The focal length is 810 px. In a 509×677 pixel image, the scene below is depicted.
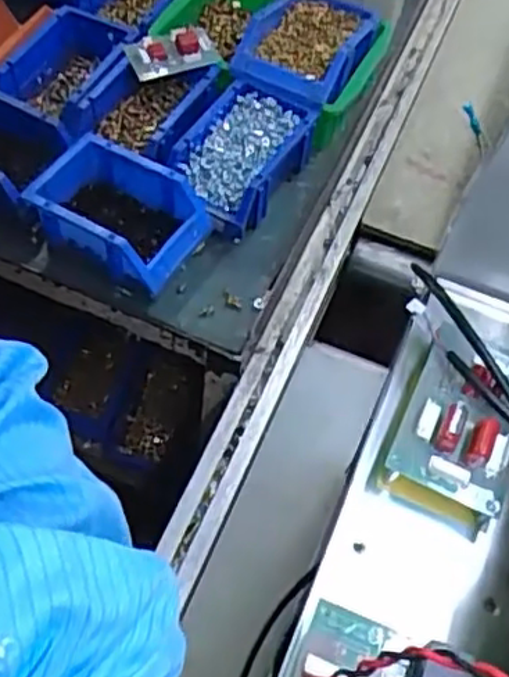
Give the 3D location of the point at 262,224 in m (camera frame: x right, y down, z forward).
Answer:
(0.009, -0.118, 0.823)

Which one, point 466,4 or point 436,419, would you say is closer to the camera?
point 436,419

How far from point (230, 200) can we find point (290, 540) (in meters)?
0.323

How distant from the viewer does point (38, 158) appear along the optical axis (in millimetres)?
806

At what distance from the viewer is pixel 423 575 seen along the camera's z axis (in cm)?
42.6

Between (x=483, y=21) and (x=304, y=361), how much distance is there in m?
0.585

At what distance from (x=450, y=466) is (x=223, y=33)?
68.6 cm

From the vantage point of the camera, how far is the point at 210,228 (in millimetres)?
802

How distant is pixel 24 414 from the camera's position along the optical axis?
328mm

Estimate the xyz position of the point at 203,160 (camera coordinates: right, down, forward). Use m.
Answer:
(-0.052, -0.181, 0.804)

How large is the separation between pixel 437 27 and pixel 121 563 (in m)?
0.960

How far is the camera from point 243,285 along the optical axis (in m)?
0.780

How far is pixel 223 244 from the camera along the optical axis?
2.664ft

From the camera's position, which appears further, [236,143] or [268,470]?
[236,143]

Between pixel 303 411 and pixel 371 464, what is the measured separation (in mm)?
312

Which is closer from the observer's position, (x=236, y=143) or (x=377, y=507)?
(x=377, y=507)

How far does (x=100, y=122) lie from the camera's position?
0.836 m

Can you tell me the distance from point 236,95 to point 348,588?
1.876 feet

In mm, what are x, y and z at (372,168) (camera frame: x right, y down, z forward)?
(135, -194, 908)

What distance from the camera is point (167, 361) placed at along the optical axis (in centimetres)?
111.1

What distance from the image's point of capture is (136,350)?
3.654ft

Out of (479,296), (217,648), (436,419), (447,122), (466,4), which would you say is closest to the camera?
(436,419)

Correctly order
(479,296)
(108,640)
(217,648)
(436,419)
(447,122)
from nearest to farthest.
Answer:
(108,640), (436,419), (479,296), (217,648), (447,122)
